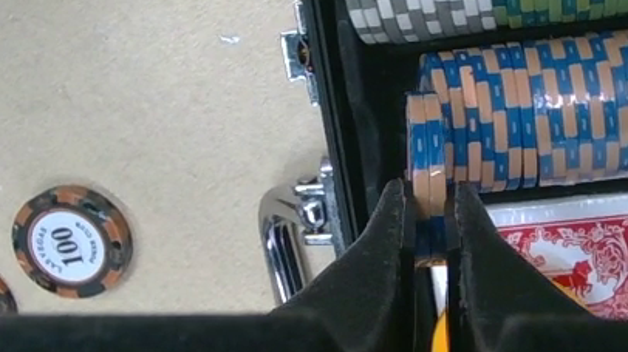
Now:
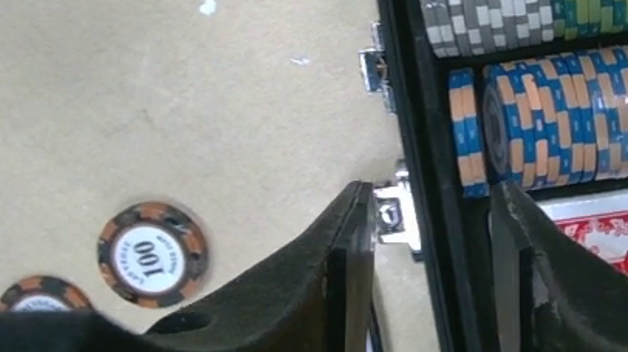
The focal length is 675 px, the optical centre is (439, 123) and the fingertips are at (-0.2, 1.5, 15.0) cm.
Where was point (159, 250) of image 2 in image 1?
[77, 238]
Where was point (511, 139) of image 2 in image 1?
[441, 139]
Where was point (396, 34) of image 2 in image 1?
[319, 16]
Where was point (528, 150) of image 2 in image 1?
[459, 152]
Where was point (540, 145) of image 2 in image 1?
[473, 148]
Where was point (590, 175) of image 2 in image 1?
[531, 181]
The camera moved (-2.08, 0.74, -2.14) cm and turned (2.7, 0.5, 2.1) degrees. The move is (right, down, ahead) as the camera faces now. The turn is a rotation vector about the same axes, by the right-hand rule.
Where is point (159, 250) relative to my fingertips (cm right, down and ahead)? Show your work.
Match in image 1: (77, 238)
Lens distortion: small
Without the rotation = (77, 238) rotated by (-2.7, -0.5, -2.1) degrees = (71, 285)
Disparity in x = 71 - 159 = -88 px
Pixels from centre = 71 - 439 = -368 px
Depth = (focal length · move right - pixels from centre · move ahead) / disparity = (675 · (-2.08) - (-368) · (-2.14)) / (-88) = (-1404 - 787.52) / (-88) = -2191.52 / (-88) = 24.9 cm
Right of the camera = (x - centre x) · depth / focal length = (159 - 439) · 24.9 / 675 = -10.3 cm
Down from the camera = (y - centre y) · depth / focal length = (250 - 123) · 24.9 / 675 = 4.7 cm
Offset = (right, down, depth) - fingertips = (-10.3, 4.7, 24.9) - (-0.2, 1.5, 15.0) = (-10.1, 3.2, 9.9) cm
Between the fingers? no
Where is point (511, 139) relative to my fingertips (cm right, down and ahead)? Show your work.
Match in image 1: (441, 139)
Lens distortion: small
Without the rotation = (441, 139) rotated by (-2.7, -0.5, -2.1) degrees = (436, 171)
Disparity in x = 436 - 511 = -75 px
Pixels from centre = 436 - 439 = -3 px
Depth = (focal length · move right - pixels from centre · move ahead) / disparity = (675 · (-2.08) - (-3) · (-2.14)) / (-75) = (-1404 - 6.42) / (-75) = -1410.42 / (-75) = 18.8 cm
Right of the camera = (x - centre x) · depth / focal length = (511 - 439) · 18.8 / 675 = 2.0 cm
Down from the camera = (y - centre y) · depth / focal length = (139 - 123) · 18.8 / 675 = 0.4 cm
Offset = (right, down, depth) - fingertips = (2.0, 0.4, 18.8) - (-0.2, 1.5, 15.0) = (2.2, -1.1, 3.8) cm
Between the fingers? no
